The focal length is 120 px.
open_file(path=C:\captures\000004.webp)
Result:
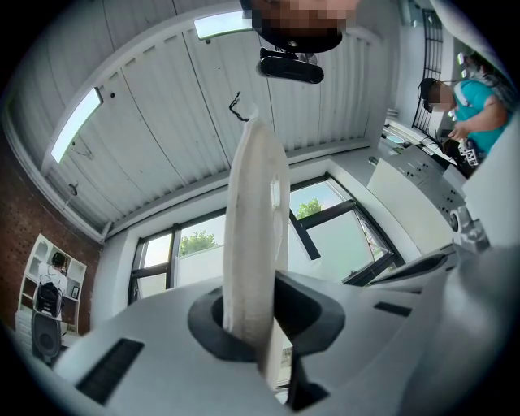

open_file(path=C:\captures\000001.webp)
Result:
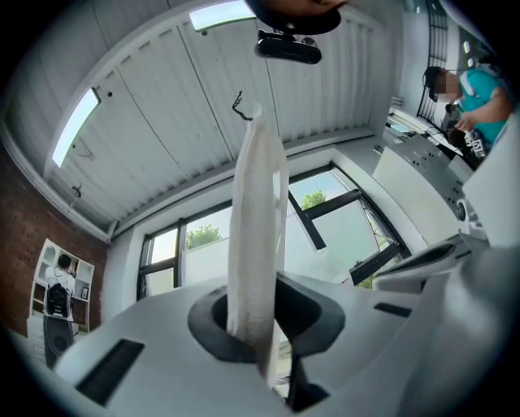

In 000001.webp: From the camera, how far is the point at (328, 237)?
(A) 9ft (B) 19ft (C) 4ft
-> (C)
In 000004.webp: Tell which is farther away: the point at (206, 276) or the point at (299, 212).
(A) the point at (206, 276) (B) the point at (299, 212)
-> (B)
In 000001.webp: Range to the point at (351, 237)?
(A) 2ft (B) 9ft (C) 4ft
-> (C)
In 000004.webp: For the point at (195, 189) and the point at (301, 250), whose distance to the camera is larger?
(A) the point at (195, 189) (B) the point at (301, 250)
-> (A)
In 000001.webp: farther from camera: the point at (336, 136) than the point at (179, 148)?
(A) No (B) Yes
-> (B)
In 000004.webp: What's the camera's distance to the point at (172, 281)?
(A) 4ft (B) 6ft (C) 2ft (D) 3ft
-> (A)
